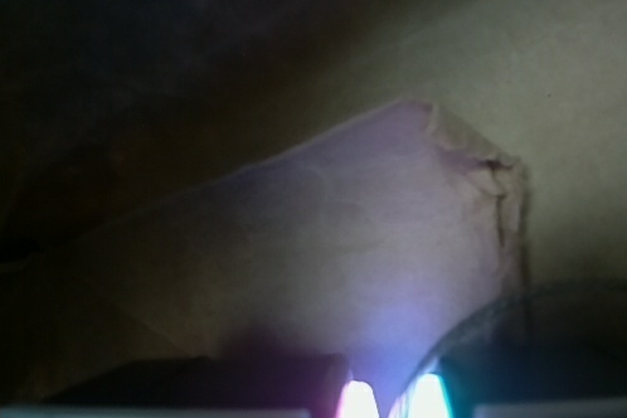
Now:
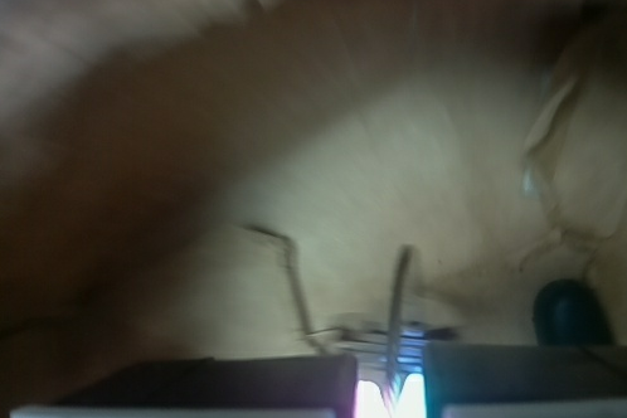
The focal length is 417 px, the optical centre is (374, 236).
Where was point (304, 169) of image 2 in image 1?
[579, 4]
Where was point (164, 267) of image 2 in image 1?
[211, 200]
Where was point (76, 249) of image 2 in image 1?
[9, 103]
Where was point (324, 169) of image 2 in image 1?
out of view
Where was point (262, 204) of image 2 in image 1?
[461, 78]
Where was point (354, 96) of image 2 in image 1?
out of view
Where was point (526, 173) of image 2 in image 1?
out of view
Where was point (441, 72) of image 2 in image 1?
out of view
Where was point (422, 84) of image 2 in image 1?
out of view
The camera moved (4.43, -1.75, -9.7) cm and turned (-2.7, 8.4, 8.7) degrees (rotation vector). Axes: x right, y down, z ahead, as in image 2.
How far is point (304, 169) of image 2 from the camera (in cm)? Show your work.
Match in image 1: (579, 4)
Lens distortion: too large to triangulate
Depth by eye ≈ 16.2 cm
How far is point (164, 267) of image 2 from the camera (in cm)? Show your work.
Match in image 1: (211, 200)
Lens distortion: small
With the camera's turn undone = (211, 200) rotated by (2.7, -8.4, -8.7) degrees = (129, 209)
Shift in y = 209 − 267 = -58 px
Pixels from centre = 209 − 236 = -27 px
Depth = (focal length × move down − pixels from centre × move ahead) / shift = (417 × (-1.75) − (-27) × (-9.7)) / (-58) = (-729.75 − 261.9) / (-58) = -991.65 / (-58) = 17.1 cm
